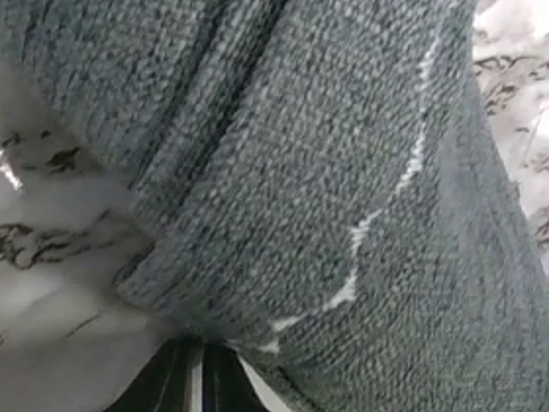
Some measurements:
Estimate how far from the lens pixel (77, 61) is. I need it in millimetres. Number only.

89

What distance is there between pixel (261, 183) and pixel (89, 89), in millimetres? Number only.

23

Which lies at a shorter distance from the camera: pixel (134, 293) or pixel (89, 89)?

pixel (89, 89)

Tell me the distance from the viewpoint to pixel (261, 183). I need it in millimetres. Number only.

92

